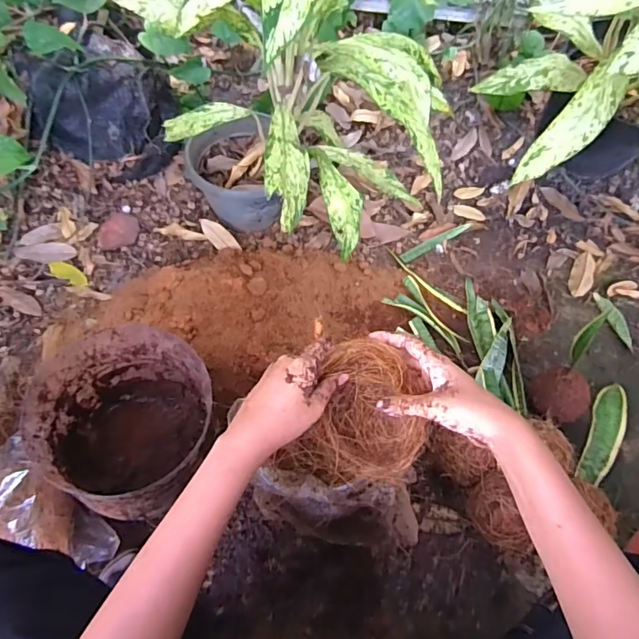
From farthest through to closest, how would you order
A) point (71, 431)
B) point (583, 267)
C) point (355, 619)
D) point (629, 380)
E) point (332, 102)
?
1. point (332, 102)
2. point (583, 267)
3. point (629, 380)
4. point (71, 431)
5. point (355, 619)

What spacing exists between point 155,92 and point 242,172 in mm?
333

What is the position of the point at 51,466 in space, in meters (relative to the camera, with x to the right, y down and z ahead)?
(-0.362, 0.199, 0.653)

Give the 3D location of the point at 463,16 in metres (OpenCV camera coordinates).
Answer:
(0.368, -0.773, 1.239)

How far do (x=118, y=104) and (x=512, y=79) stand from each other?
83.0 centimetres

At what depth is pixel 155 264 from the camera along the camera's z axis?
1.084 metres

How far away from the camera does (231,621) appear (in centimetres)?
72.4

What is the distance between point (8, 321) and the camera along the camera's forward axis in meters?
0.978

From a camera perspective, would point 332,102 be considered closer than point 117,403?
No

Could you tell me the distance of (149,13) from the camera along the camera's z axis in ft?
2.001

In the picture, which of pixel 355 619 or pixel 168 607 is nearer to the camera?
pixel 168 607

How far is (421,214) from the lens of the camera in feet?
3.804

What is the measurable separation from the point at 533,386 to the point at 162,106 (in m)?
1.027

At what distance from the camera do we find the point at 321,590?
755 mm

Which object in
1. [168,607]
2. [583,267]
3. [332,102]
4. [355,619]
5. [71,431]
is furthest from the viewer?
[332,102]

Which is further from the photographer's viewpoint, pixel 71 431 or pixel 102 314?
pixel 102 314

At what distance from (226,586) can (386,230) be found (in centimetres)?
80.2

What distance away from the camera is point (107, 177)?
3.573 feet

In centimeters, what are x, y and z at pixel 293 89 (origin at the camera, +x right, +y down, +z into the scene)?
(-4.6, -40.2, 84.6)

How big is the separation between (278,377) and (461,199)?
903mm

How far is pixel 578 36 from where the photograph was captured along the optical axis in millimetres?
1008

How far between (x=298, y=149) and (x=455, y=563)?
2.295 feet

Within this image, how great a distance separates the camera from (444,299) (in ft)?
3.478
